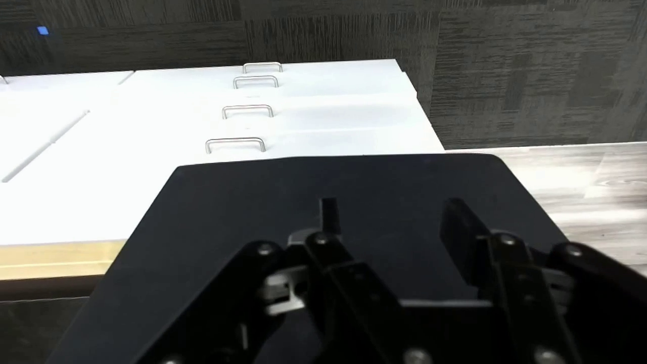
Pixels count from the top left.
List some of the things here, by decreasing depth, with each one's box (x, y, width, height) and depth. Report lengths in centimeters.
- white drawer cabinet: [0, 71, 133, 22]; 105.6 cm
- white drawer cabinet: [120, 60, 296, 38]; 98.1 cm
- white drawer cabinet: [0, 93, 86, 90]; 84.3 cm

